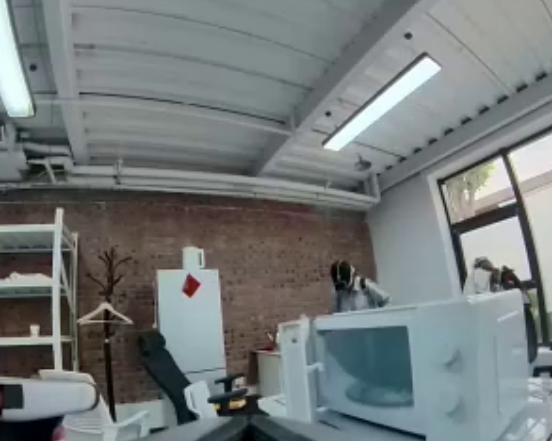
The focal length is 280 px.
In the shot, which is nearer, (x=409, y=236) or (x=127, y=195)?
(x=127, y=195)

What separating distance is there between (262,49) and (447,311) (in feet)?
6.954

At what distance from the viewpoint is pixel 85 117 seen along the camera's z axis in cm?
219.9

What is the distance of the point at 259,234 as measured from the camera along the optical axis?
330.1 cm

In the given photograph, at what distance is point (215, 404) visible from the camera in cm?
148.3

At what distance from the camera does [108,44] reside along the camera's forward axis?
1.648 metres

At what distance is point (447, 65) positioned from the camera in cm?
216.9

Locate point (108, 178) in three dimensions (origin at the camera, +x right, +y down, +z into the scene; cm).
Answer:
(-158.2, -45.5, 249.5)

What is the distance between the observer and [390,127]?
9.777 feet

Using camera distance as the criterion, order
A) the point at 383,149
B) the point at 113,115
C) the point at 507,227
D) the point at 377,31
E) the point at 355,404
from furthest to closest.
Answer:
the point at 383,149 → the point at 507,227 → the point at 113,115 → the point at 377,31 → the point at 355,404

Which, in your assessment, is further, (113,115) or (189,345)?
(113,115)

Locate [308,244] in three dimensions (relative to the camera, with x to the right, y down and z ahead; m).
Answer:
(0.402, 0.288, 3.555)

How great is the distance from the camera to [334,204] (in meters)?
3.829

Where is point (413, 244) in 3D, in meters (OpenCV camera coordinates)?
(1.757, 0.257, 3.490)

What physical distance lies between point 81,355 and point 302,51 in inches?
121.89

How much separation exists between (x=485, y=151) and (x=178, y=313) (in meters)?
3.570

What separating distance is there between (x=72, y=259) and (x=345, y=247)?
126.68 inches

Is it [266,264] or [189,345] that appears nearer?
[189,345]

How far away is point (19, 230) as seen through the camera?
169.4 cm

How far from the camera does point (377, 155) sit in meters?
3.500

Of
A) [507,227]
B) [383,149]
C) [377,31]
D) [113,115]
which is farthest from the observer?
[383,149]

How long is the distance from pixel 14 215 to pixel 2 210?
14.8cm

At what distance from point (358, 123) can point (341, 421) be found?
2216 millimetres
